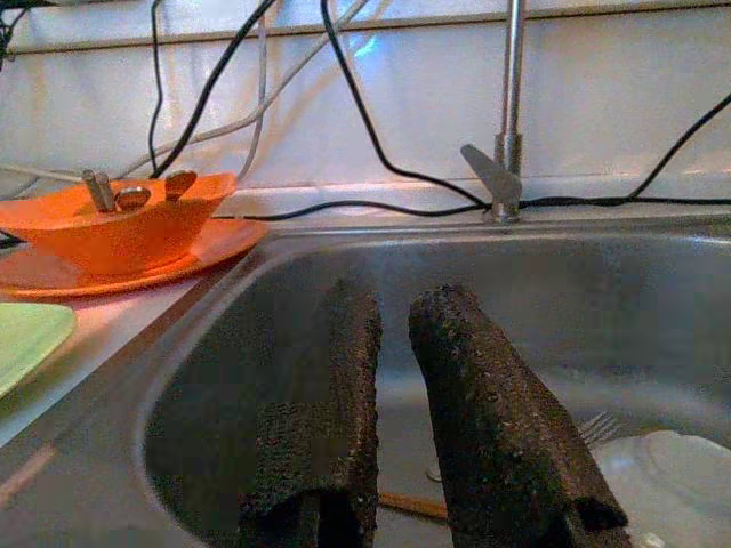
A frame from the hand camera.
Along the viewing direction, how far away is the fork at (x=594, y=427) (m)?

0.442

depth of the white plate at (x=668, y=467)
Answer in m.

0.325

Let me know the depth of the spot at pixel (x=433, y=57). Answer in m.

0.486

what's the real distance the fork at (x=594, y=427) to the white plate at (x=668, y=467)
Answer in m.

0.118

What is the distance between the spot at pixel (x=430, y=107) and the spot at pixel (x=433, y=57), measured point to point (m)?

0.051

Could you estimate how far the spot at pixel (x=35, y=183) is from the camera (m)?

0.557

